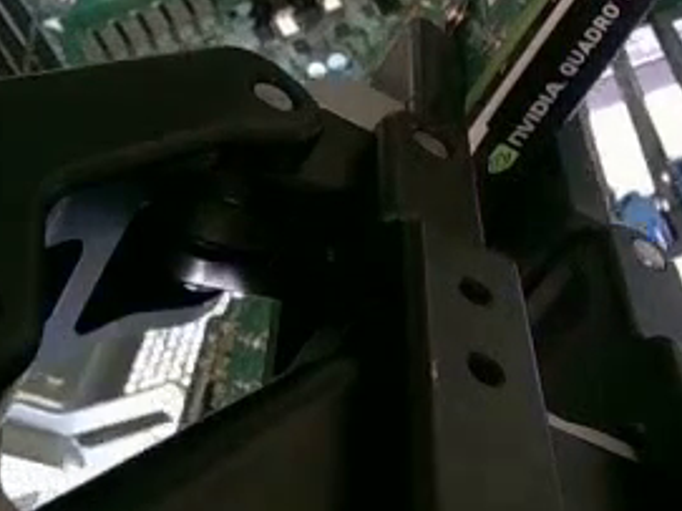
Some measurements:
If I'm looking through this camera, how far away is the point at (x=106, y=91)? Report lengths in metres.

Its depth is about 0.097 m.

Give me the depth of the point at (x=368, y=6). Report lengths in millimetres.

Approximately 396 mm.

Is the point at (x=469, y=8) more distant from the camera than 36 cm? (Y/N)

N

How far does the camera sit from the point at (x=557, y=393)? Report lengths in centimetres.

11.3 cm or so.

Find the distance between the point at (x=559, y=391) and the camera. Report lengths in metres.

About 0.113 m from the camera.

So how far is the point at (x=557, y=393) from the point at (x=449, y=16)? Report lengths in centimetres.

They're about 6.5 cm apart.

